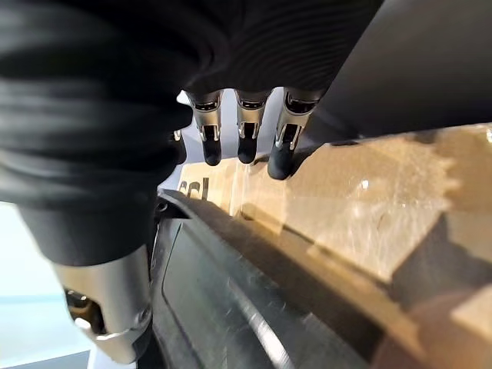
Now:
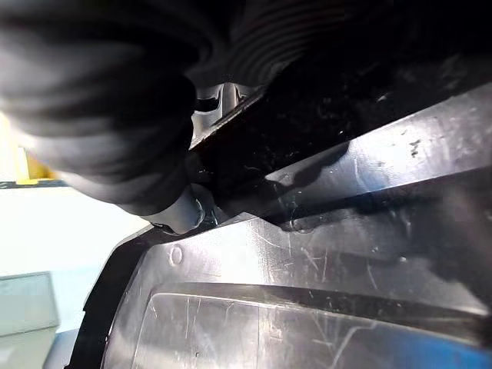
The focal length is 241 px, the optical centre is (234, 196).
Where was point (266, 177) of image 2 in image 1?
out of view
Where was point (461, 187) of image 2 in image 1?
out of view
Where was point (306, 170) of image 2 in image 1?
out of view
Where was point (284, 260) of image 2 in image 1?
out of view
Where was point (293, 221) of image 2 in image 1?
out of view
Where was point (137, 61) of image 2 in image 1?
on the gripper
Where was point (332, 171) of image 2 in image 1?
out of view
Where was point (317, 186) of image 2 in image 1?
out of view
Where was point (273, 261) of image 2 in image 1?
out of view
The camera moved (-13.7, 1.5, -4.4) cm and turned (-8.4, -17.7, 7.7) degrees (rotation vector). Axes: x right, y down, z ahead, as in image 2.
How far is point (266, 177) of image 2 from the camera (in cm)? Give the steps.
Match in image 1: out of view, so can't triangulate
Estimated depth ≈ 10.7 cm
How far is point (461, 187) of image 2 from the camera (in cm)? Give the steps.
Match in image 1: out of view, so can't triangulate
Estimated depth ≈ 6.5 cm
